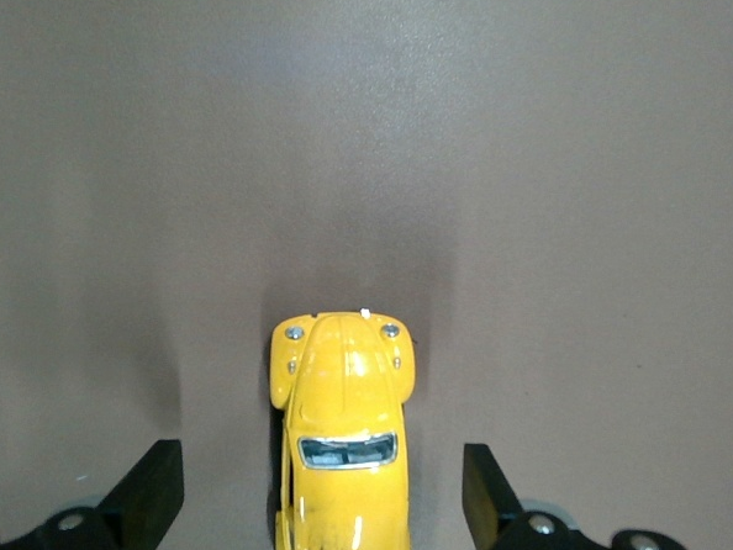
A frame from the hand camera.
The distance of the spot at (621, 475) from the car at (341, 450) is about 129 mm.
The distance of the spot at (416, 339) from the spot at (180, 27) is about 132 mm.
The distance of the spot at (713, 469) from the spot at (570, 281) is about 107 mm.
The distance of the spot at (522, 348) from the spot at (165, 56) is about 161 mm.
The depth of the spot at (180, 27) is 152 mm.
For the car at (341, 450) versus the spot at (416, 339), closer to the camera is the car at (341, 450).
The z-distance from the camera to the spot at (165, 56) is 152 mm.
